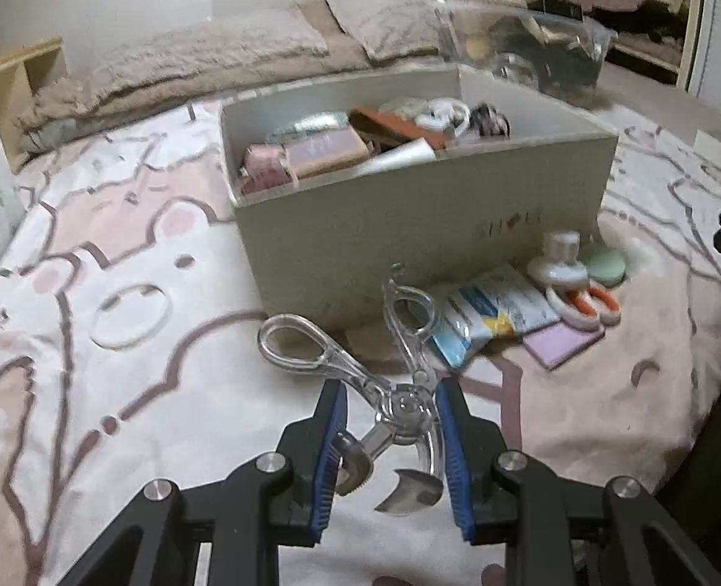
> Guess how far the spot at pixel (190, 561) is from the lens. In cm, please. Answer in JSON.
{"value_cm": 5.9}
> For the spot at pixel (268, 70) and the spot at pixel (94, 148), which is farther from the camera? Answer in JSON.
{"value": "spot at pixel (268, 70)"}
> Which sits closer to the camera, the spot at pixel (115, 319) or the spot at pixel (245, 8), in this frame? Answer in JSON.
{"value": "spot at pixel (115, 319)"}
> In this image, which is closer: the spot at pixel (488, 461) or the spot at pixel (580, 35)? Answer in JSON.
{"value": "spot at pixel (488, 461)"}
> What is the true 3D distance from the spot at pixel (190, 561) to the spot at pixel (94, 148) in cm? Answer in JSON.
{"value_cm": 82.7}
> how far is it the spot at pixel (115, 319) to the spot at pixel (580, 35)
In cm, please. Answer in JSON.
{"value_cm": 89.5}
